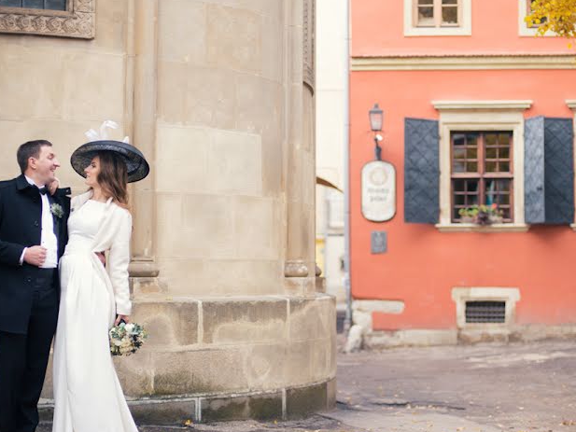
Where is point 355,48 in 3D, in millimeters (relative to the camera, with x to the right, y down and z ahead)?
(1351, -3376, 21039)

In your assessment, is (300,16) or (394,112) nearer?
(300,16)

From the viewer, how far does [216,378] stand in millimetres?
8731

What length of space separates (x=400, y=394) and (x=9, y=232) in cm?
680

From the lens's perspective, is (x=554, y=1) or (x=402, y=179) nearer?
(x=554, y=1)

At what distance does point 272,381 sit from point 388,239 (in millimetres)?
11960

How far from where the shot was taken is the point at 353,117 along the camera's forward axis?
2099 centimetres

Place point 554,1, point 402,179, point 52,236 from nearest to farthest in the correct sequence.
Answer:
point 52,236 < point 554,1 < point 402,179

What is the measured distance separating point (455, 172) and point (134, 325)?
14867mm

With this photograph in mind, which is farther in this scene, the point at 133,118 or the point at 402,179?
the point at 402,179

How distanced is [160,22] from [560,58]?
13.8 m

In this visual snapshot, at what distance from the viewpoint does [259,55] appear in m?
9.46

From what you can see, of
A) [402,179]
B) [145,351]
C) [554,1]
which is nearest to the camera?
[145,351]

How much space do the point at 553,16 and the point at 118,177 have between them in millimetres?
6428

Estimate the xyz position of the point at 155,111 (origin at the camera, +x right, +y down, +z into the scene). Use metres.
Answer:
(-1.11, -0.88, 8.79)

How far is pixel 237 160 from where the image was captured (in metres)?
9.21

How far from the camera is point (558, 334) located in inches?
809

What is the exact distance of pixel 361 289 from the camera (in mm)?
20833

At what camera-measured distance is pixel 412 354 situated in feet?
62.4

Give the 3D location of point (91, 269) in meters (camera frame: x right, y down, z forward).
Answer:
(-1.26, 0.34, 6.69)

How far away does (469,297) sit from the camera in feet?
68.1

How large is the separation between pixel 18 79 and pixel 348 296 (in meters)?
13.1

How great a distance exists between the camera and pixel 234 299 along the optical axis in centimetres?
899
